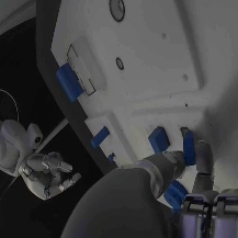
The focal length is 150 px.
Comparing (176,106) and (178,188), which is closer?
(176,106)

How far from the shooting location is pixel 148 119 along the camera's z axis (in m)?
0.184

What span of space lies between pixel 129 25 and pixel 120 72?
56mm

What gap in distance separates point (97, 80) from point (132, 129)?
0.086m

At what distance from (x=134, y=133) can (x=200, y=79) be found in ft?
0.533

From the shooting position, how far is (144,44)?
0.433ft

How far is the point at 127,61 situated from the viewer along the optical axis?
162mm

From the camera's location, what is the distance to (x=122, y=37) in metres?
0.151

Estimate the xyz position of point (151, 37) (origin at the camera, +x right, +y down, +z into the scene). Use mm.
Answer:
(24, -55, 121)

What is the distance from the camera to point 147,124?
192 mm

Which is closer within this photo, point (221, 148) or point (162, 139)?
point (221, 148)

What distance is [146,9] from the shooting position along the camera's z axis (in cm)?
11.2

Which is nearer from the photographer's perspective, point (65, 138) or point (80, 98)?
point (80, 98)

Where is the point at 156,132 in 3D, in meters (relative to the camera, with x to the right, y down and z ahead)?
(0.042, 0.012, 0.170)

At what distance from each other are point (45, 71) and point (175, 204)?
2.039 ft

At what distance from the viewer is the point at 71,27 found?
0.245 metres

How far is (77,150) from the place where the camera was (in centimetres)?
175.8
